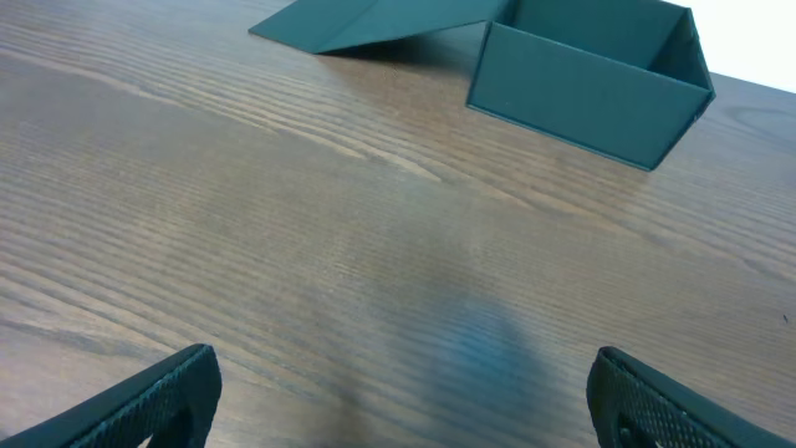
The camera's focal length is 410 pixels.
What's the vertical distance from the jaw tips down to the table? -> roughly 0.121 m
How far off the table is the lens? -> roughly 0.215 m
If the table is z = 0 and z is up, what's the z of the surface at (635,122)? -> roughly 0.040 m
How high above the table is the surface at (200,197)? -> roughly 0.000 m
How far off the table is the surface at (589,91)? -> roughly 0.052 m
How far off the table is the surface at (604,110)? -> roughly 0.042 m
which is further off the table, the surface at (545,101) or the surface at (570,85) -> the surface at (570,85)
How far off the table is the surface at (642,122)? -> roughly 0.042 m
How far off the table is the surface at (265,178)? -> roughly 0.000 m
